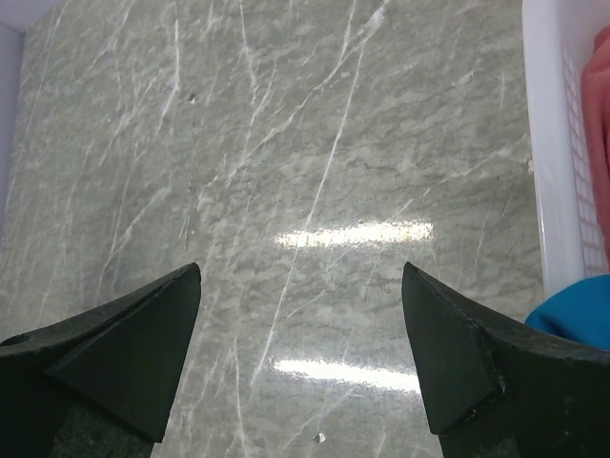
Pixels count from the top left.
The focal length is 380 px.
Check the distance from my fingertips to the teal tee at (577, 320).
Roughly 104 millimetres.
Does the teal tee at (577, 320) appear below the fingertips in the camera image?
Yes.
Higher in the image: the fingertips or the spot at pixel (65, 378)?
The fingertips.
